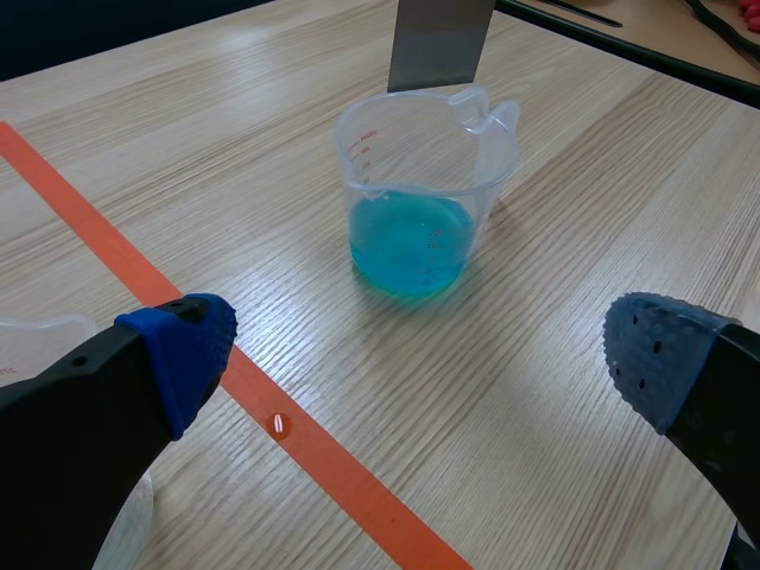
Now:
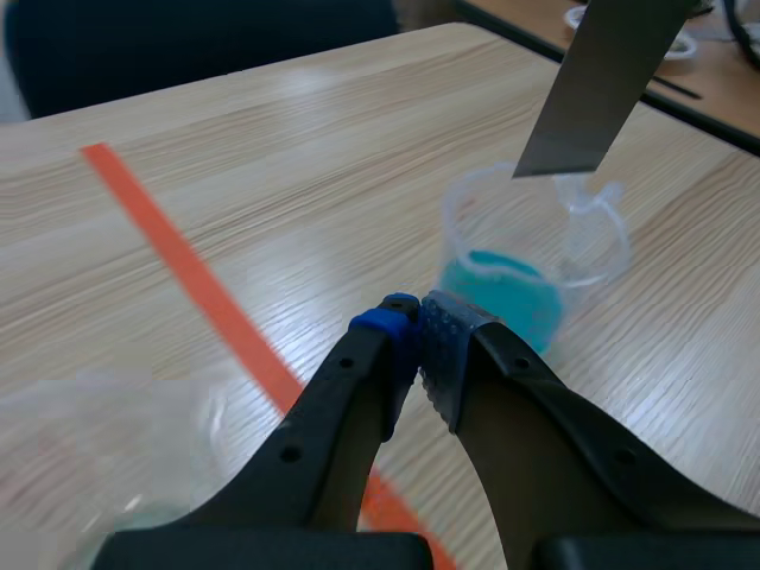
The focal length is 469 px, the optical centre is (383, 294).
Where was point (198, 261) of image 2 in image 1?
[110, 228]
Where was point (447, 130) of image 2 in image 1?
[365, 78]
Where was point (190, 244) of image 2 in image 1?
[101, 212]
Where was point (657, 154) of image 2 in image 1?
[577, 83]
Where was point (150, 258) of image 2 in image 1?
[60, 229]
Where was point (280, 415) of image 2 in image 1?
hidden
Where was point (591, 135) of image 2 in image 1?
[459, 40]
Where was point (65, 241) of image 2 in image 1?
out of view
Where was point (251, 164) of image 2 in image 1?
[163, 129]
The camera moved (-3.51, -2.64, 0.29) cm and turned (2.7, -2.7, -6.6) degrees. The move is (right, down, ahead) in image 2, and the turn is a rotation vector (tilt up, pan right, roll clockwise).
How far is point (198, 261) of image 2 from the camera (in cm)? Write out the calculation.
Match in image 1: (110, 228)
Lens distortion: small
Without the rotation = (110, 228) rotated by (-2.7, 2.7, 6.6) degrees = (148, 223)
Shift in x = 148 - 198 = -50 px
Pixels from centre = 148 - 383 = -235 px
Depth = (focal length · move right - pixels from centre · move ahead) / shift = (469 · (-3.51) - (-235) · 0.29) / (-50) = (-1646.19 - (-68.15)) / (-50) = -1578.04 / (-50) = 31.6 cm
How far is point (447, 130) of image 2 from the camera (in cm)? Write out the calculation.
Match in image 1: (365, 78)
Lens distortion: small
Without the rotation = (365, 78) rotated by (-2.7, 2.7, 6.6) degrees = (410, 105)
Shift in x = 410 - 447 = -37 px
Pixels from centre = 410 - 383 = 27 px
Depth = (focal length · move right - pixels from centre · move ahead) / shift = (469 · (-3.51) - 27 · 0.29) / (-37) = (-1646.19 - 7.83) / (-37) = -1654.02 / (-37) = 44.7 cm
